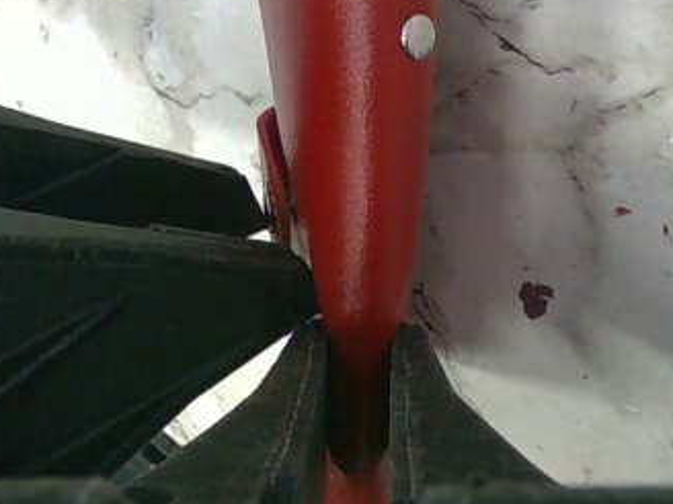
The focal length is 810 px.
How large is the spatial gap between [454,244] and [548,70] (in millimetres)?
48

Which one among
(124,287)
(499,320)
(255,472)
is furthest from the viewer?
(499,320)

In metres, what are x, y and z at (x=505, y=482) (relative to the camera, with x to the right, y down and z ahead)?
(0.016, 0.022, 0.077)

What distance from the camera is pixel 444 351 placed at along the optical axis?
193mm

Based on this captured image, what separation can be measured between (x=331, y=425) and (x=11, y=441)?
5.2cm

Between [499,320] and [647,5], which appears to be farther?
[499,320]

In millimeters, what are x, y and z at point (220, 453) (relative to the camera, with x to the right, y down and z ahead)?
(-12, 22, 88)

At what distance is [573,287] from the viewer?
159mm

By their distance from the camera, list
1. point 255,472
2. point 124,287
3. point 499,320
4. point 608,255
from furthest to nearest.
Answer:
point 499,320 > point 608,255 > point 124,287 > point 255,472

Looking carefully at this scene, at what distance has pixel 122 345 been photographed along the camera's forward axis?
131mm

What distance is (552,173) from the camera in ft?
0.50

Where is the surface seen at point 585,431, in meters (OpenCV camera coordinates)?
(0.053, 0.038, 0.169)

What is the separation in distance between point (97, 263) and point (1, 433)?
0.03 metres

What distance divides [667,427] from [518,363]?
0.04 m

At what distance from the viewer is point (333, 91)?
0.12 m

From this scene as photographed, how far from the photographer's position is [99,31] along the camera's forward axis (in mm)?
265

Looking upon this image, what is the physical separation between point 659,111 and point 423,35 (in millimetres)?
45

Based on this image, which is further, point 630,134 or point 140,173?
point 140,173

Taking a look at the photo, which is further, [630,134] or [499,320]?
[499,320]

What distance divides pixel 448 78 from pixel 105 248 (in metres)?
0.08

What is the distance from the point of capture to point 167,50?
0.788ft

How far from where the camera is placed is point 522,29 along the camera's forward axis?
14.8cm

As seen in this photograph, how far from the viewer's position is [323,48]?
0.388ft
